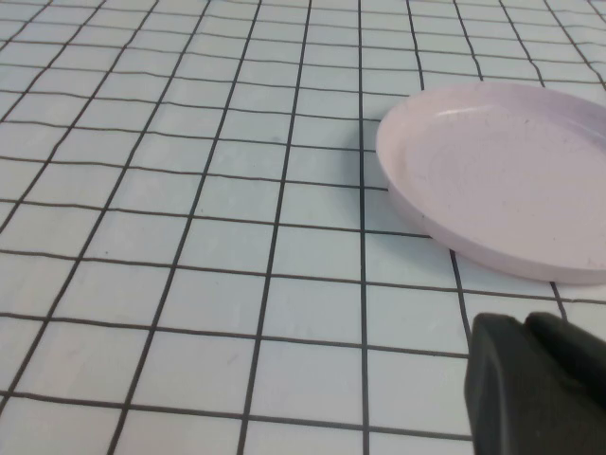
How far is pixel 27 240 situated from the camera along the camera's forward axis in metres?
0.295

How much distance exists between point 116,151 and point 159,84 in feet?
0.284

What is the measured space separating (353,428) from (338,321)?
0.173 ft

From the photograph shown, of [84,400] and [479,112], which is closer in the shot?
[84,400]

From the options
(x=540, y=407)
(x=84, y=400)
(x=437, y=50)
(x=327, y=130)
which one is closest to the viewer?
(x=540, y=407)

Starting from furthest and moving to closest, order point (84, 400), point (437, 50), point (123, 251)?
point (437, 50) → point (123, 251) → point (84, 400)

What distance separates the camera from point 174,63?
17.48 inches

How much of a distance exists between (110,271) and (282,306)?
87 millimetres

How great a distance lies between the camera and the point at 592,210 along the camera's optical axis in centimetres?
32.5

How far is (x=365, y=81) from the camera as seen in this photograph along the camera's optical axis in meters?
0.436

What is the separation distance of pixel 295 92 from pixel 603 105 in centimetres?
20.9

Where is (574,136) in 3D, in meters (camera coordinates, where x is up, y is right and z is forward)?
(0.066, 0.183, 0.383)

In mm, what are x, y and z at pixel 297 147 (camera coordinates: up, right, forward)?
(56, -1, 366)

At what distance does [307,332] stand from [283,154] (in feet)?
0.457

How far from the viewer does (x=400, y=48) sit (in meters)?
0.480

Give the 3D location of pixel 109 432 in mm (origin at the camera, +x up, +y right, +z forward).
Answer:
(-75, -72, 219)

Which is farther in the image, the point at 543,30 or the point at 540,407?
the point at 543,30

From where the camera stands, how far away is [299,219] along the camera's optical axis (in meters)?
0.313

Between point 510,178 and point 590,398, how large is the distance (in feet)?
0.941

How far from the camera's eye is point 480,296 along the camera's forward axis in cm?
27.7

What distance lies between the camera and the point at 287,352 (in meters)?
0.249

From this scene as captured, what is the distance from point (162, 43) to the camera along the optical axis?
47.0 centimetres
